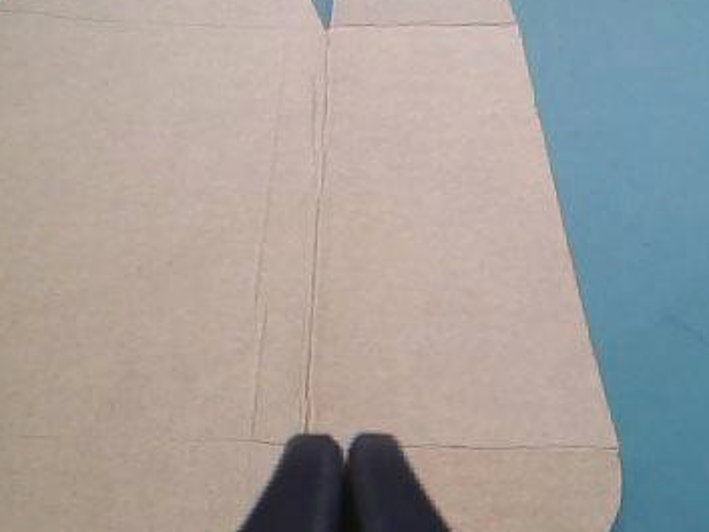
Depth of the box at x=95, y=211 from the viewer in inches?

Measured from the camera, the box at x=95, y=211 is 13.9 inches away.

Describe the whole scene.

A flat piece of plain brown cardboard with fold lines and a long crease lies on a blue-green surface. Two dark gripper fingers reach in from the bottom edge, close together over the cardboard.

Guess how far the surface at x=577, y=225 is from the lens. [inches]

From where the picture was taken, the surface at x=577, y=225 is about 15.8 inches away.

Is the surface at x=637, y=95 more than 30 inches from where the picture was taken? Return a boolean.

false

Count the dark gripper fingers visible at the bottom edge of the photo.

There are two dark gripper fingers.

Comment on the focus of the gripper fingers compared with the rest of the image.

Fingers blurry, the rest somewhat sharper.

